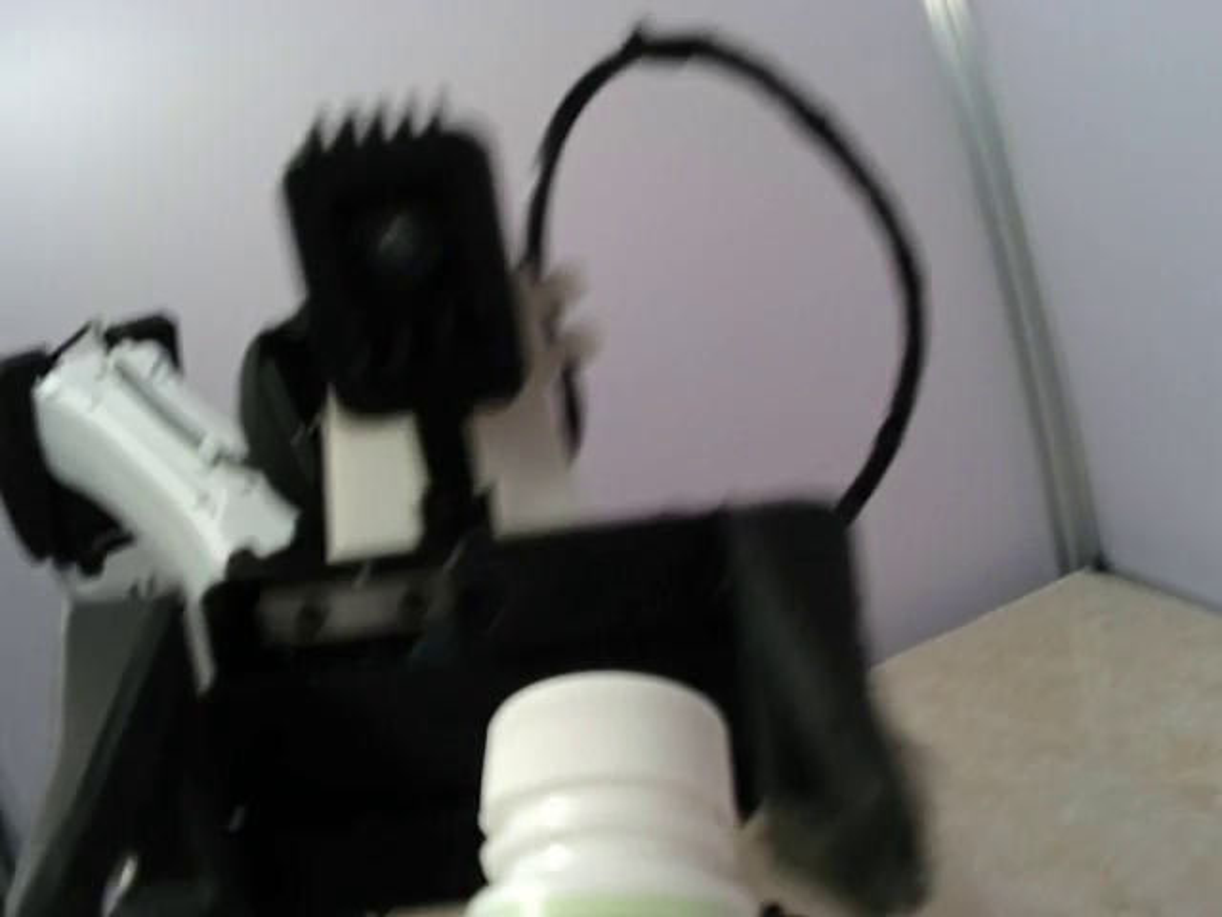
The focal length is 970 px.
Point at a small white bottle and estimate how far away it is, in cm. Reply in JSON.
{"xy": [608, 820], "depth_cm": 8.2}
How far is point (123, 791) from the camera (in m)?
0.122
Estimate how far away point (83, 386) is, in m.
0.387
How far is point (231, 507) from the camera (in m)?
0.333
